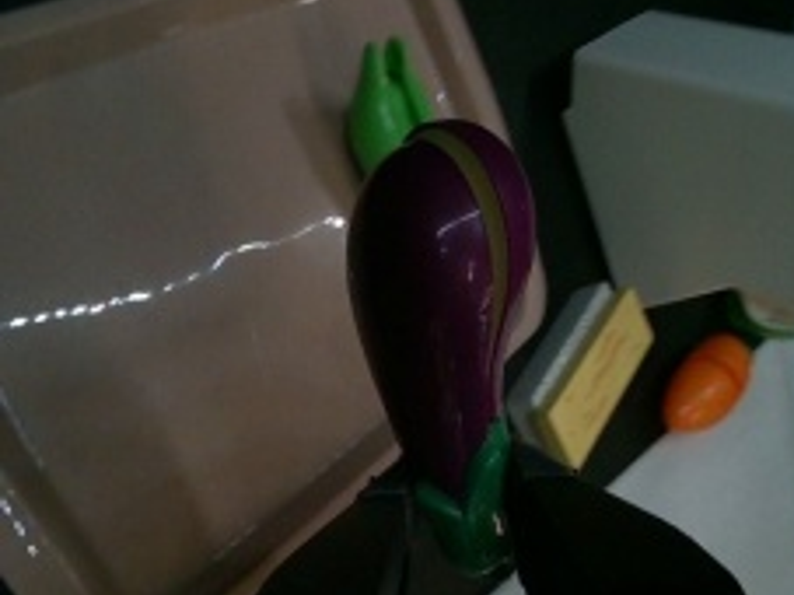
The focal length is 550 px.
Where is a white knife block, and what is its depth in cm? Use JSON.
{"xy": [718, 159], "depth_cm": 23.5}
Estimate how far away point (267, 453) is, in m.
0.20
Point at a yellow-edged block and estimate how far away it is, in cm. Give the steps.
Position in the image: (585, 376)
Edges: (544, 347), (623, 392)
Apparent size = √((623 − 544)² + (392 − 347)²) = 91 px
Actual size ≈ 4.0 cm
Depth = focal length × actual size / apparent size = 550 × 4.0 / 91 = 24.2 cm
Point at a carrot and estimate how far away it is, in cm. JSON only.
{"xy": [711, 379], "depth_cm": 30.8}
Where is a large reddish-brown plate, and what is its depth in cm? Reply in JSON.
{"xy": [159, 316], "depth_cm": 18.0}
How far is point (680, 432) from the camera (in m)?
0.31
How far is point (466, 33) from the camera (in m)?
0.24
